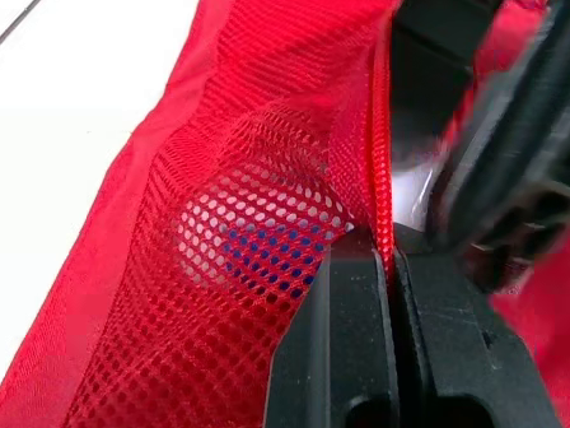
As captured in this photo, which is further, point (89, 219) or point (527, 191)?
point (89, 219)

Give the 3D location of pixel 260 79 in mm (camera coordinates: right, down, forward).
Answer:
(-9, -47, 176)

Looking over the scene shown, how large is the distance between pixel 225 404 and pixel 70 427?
0.043 m

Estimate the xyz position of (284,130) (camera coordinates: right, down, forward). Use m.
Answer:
(0.000, -0.025, 0.148)

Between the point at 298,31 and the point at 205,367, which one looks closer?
the point at 205,367

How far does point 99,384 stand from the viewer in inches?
4.90

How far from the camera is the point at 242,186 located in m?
0.143

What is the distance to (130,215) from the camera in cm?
16.8

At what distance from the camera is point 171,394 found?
0.350 ft

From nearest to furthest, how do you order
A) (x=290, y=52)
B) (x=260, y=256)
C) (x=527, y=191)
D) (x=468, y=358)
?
(x=468, y=358), (x=527, y=191), (x=260, y=256), (x=290, y=52)

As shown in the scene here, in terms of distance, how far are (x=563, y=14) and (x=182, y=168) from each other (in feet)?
0.385

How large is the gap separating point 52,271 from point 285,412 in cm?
18.5

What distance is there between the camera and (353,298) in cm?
6.7

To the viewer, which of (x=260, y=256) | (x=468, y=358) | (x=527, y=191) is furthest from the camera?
(x=260, y=256)

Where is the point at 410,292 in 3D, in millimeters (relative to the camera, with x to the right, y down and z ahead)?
(17, 11, 69)

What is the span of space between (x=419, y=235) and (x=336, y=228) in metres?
0.034

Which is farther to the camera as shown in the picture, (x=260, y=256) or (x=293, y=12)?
(x=293, y=12)

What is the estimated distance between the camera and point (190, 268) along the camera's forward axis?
0.436ft

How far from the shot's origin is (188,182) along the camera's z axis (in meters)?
0.157

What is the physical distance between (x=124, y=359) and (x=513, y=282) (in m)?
0.096

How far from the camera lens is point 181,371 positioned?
0.358 feet

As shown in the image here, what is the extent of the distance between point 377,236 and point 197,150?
99 millimetres

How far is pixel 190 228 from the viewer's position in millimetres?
143
